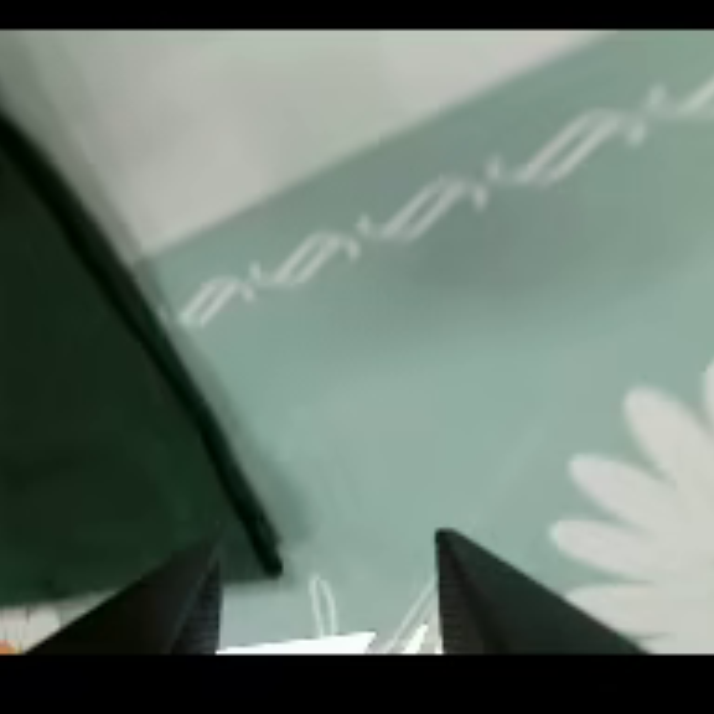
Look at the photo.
<question>Estimate the distance from the camera to pixel column 39, row 180.
[1] 54.5 centimetres
[2] 25.4 centimetres</question>
<answer>2</answer>
<question>Say whether pixel column 120, row 433 is located less than 49 centimetres from the camera that shot this.
[1] Yes
[2] No</question>
<answer>1</answer>
<question>How much distance separates the camera from pixel column 541, row 541?
[1] 8.8 centimetres
[2] 5.5 centimetres
[3] 22.7 centimetres
[4] 14.1 centimetres</question>
<answer>3</answer>
<question>Give the depth of pixel column 31, row 440 relative to the camera.
[1] 66.4 centimetres
[2] 44.6 centimetres
[3] 20.1 centimetres
[4] 30.0 centimetres</question>
<answer>4</answer>
